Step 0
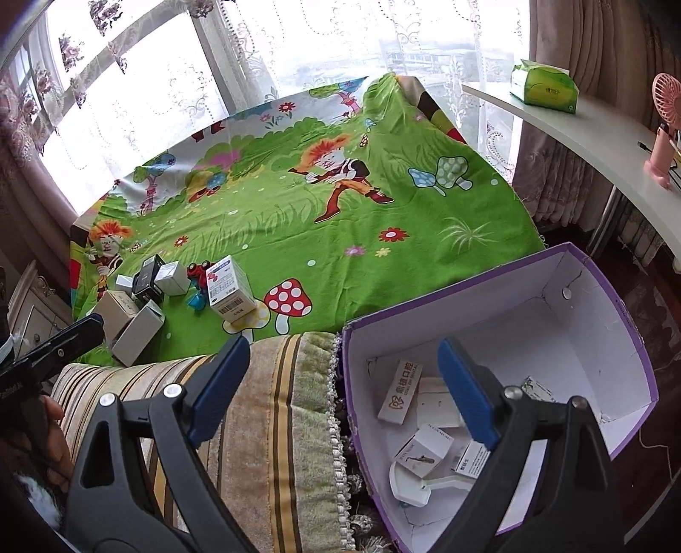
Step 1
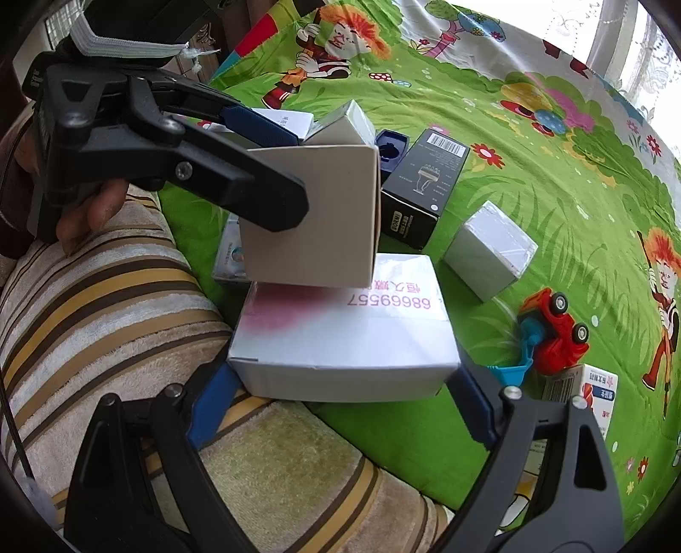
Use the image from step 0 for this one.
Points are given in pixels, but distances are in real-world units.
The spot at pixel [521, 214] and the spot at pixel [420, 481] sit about 33.6 centimetres from each other.
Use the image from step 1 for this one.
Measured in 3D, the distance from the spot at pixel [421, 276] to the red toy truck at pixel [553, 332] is 9.3 centimetres.
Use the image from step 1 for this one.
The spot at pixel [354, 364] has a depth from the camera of 8.6 centimetres.
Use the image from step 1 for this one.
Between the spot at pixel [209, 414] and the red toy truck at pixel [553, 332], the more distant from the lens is the red toy truck at pixel [553, 332].
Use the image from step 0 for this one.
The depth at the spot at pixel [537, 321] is 29.5 centimetres.
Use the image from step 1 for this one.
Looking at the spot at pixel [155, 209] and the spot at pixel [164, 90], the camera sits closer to the spot at pixel [164, 90].
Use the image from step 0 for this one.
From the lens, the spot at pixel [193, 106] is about 56.4 centimetres away.
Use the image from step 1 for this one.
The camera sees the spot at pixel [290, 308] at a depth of 10.5 centimetres.
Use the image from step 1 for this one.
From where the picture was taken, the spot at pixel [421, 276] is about 11.9 centimetres away.
